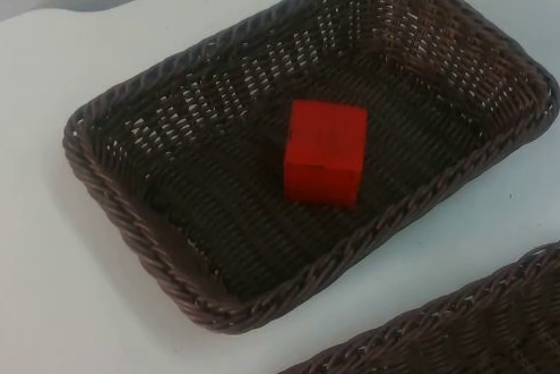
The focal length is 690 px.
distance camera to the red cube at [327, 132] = 441 millimeters.
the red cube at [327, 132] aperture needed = 48 millimeters.
